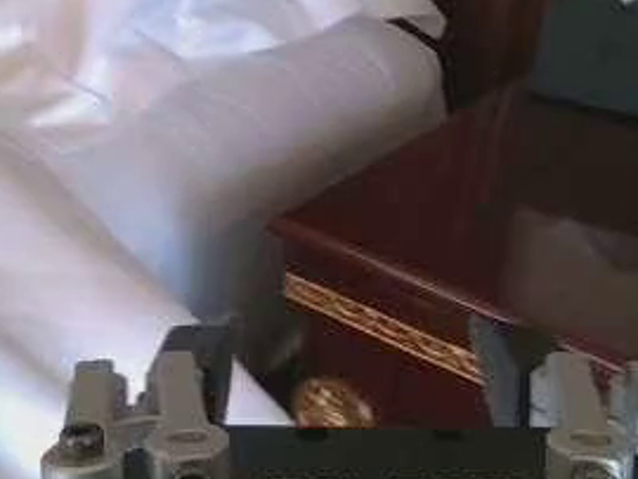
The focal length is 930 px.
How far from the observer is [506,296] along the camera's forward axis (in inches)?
15.55

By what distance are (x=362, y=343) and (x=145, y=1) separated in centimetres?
28.9

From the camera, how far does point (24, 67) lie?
0.556m

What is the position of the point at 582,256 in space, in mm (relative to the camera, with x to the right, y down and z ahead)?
(122, 7, 435)

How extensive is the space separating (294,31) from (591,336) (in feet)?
1.322

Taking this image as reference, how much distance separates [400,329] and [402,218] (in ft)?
0.187

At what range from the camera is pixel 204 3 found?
25.26 inches

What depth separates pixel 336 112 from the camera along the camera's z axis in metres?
0.670

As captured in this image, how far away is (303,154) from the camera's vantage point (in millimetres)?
624

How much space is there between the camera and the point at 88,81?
21.52 inches

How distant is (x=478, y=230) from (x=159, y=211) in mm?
175

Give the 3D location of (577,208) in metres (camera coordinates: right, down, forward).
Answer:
(0.133, -0.016, 0.478)

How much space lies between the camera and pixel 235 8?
2.185 feet

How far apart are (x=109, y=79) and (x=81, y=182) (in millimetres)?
95

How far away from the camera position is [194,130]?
0.559m

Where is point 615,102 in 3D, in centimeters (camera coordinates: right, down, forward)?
(19.2, -8.9, 59.6)

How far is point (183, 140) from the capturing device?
0.547 meters
